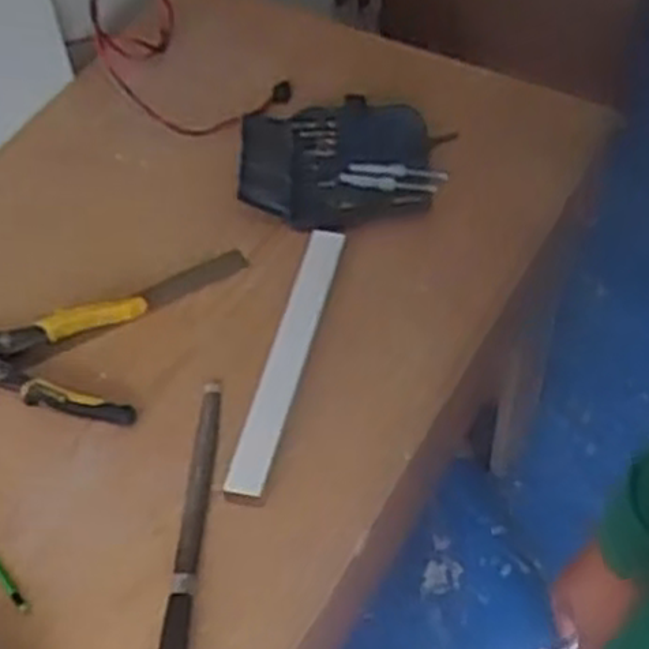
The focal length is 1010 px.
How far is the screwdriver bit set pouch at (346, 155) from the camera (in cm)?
109.1
